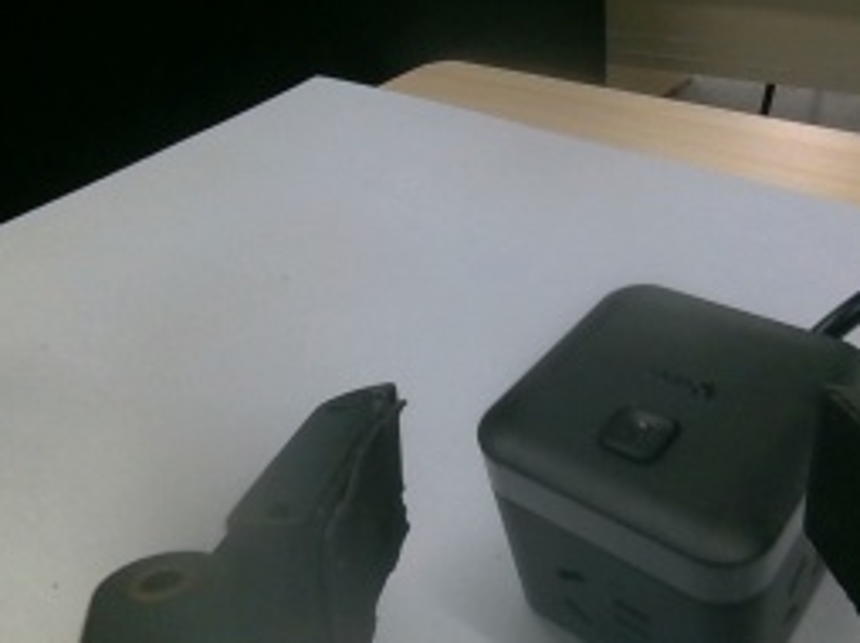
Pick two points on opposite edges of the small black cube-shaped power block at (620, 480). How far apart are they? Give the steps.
Real size ≈ 5.9 cm
Opposite edges: (483, 439), (805, 536)
Size in pixels = √((805 − 483)² + (536 − 439)²) = 336 px
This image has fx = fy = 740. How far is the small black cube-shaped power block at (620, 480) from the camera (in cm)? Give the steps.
Depth = focal length × real size / size in pixels = 740 × 5.9 / 336 = 13.0 cm
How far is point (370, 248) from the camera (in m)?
0.310
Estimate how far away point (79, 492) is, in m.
0.227
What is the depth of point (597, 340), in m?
0.152
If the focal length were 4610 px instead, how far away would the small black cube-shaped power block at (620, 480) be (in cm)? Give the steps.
Depth = focal length × real size / size in pixels = 4610 × 5.9 / 336 = 80.9 cm
